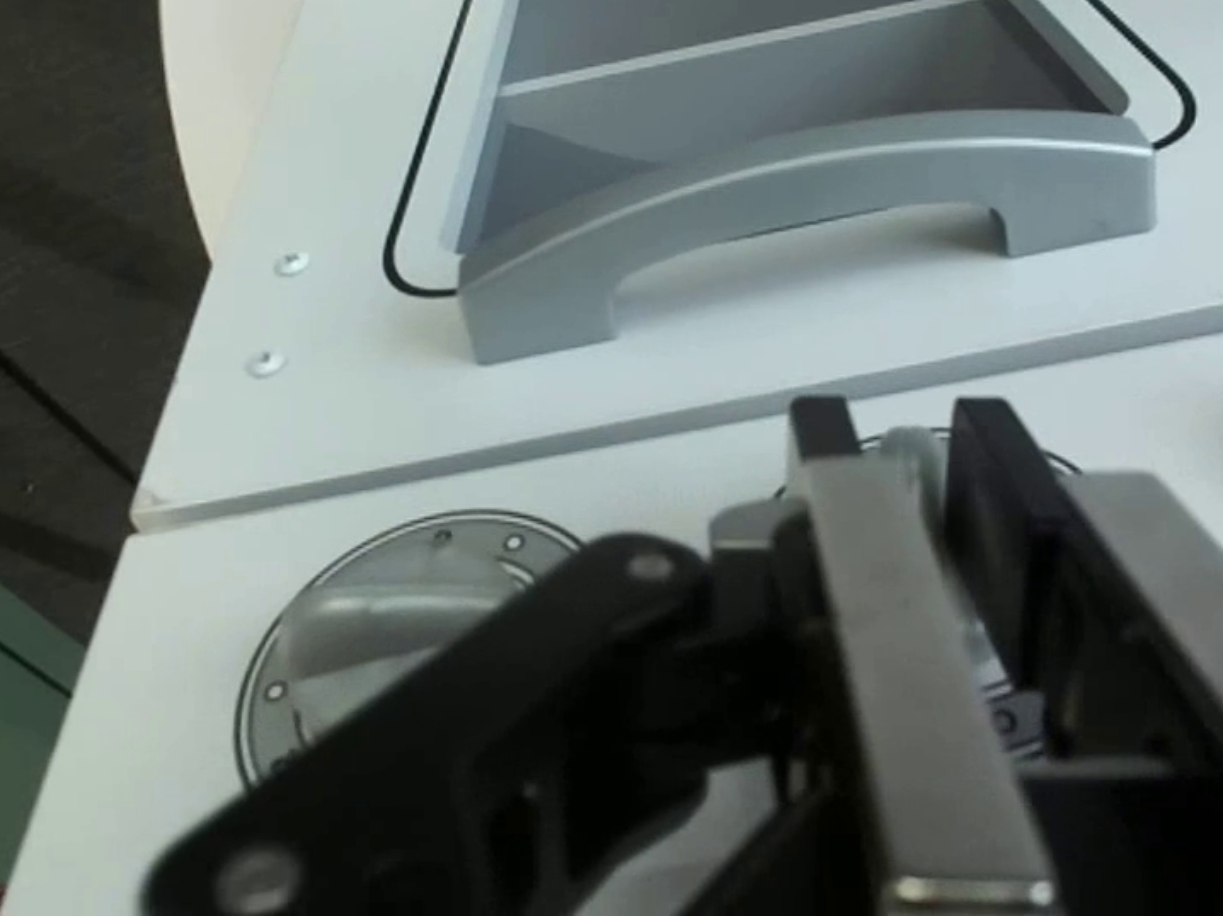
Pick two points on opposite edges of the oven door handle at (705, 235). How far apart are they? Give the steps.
Real size ~ 11.9 cm
Endpoints: (462, 285), (1148, 146)
Size in pixels = sqrt((1148 - 462)**2 + (285 - 146)**2) = 700 px
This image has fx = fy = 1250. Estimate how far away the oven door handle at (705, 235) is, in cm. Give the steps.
Depth = focal length * real size / size in pixels = 1250 * 11.9 / 700 = 21.2 cm
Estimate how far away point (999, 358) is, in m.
0.207
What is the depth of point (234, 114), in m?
0.551
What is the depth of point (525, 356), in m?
0.225
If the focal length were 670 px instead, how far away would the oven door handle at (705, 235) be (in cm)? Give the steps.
Depth = focal length * real size / size in pixels = 670 * 11.9 / 700 = 11.4 cm
